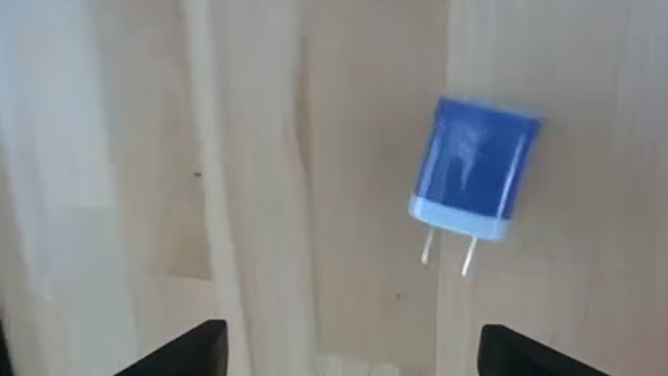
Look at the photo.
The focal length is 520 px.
In its own frame, the gripper should go toward the small blue charger by 3cm right and 3cm up.
The along-axis distance from the fingertips to the small blue charger works out to 4cm.
